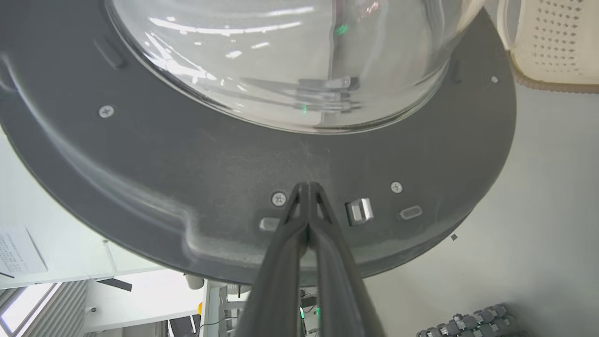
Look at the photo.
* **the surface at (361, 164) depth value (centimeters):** 16.3
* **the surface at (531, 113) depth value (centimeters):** 41.0
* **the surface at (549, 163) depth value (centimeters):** 38.2
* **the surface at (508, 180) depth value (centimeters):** 45.1
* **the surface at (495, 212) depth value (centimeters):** 47.7
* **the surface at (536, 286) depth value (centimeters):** 40.3
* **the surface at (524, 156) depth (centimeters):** 42.2
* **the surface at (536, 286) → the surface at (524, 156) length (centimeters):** 24.6
